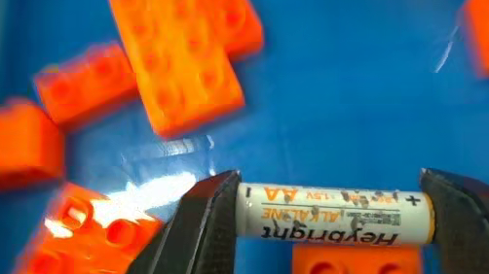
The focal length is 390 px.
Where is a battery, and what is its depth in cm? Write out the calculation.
Pixel: (334, 216)
Edge pixels: (236, 210), (434, 220)
Apparent size = √((434 − 236)² + (220 − 210)²) = 198 px
Actual size ≈ 4.9 cm
Distance from the camera = focal length × actual size ÷ apparent size = 390 × 4.9 ÷ 198 = 9.7 cm
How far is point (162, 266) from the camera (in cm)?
6.5
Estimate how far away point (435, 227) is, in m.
0.09
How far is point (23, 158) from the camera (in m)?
0.11
